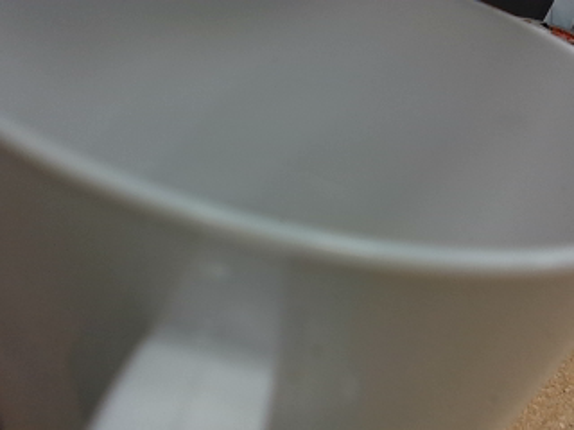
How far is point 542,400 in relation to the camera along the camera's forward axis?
0.748 feet
